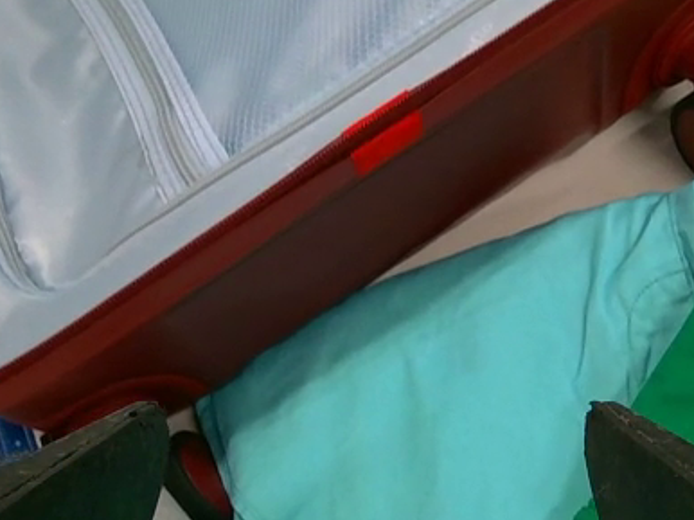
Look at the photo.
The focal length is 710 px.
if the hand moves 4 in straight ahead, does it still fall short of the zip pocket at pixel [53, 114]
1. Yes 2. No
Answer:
1
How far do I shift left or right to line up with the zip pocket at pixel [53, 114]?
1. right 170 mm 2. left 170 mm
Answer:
2
